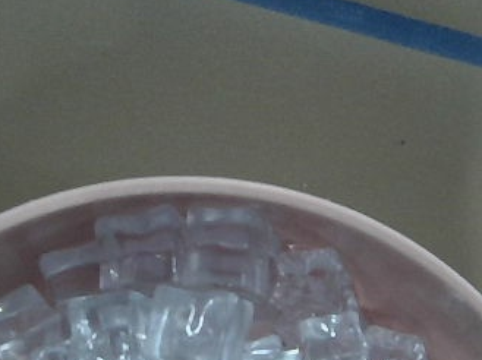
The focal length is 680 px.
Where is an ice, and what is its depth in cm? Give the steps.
Pixel: (138, 240)
Opposite edges: (104, 253), (176, 246)
Apparent span = √((176 - 104)² + (253 - 246)²) = 72 px
Actual span ≈ 2.1 cm
Depth = focal length · actual span / apparent span = 680 · 2.1 / 72 = 19.8 cm
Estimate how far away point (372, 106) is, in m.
0.245
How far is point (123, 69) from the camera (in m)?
0.242
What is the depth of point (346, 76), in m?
0.243
